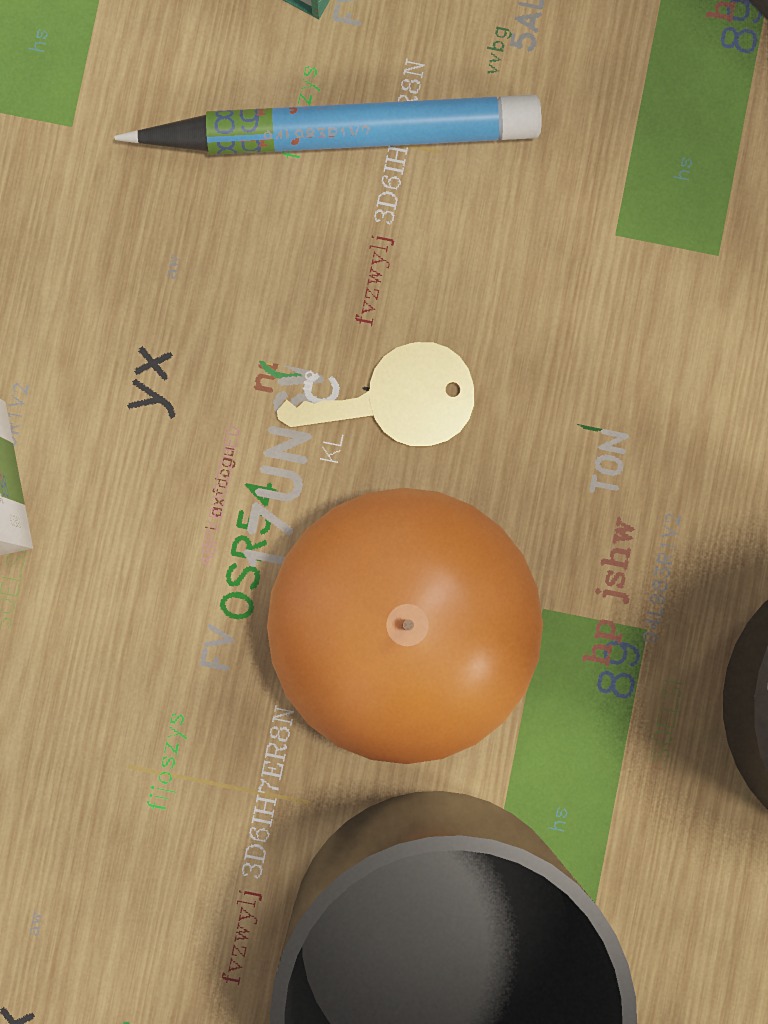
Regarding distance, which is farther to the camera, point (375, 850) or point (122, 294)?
point (122, 294)

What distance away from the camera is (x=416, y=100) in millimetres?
494

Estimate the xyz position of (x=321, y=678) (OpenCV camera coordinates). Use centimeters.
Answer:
(-1.5, 3.9, 43.0)

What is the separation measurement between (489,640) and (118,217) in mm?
158

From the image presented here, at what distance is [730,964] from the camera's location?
48.1cm

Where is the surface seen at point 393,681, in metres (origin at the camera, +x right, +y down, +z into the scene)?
(0.002, 0.039, 0.424)

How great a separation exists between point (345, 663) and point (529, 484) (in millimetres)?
89

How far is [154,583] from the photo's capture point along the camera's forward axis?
0.485 metres

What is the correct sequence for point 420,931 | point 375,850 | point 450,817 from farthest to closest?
point 420,931, point 450,817, point 375,850

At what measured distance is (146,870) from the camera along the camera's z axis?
0.481 meters

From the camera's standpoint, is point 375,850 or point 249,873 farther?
point 249,873

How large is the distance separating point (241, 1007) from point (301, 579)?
12.2 centimetres

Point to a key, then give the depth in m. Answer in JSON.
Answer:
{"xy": [402, 397], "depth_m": 0.486}

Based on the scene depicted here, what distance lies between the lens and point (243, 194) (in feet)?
1.615

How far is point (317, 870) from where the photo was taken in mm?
433

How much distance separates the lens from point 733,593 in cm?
48.7

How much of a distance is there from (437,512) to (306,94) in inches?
5.12

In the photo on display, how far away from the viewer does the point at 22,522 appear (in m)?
0.477
